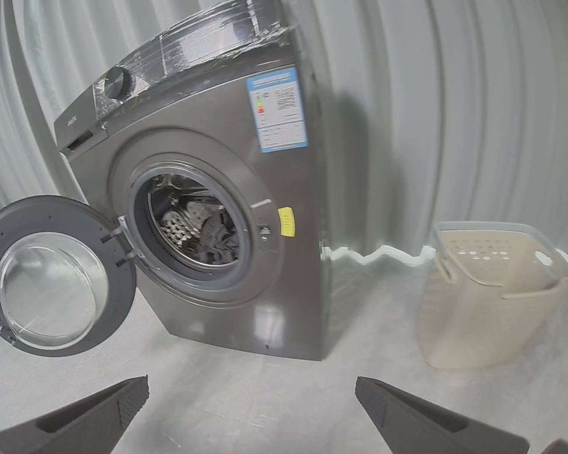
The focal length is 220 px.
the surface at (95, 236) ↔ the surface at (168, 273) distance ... 0.22 m
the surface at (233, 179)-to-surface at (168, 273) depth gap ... 0.17 m
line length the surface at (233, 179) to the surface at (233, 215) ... 0.07 m
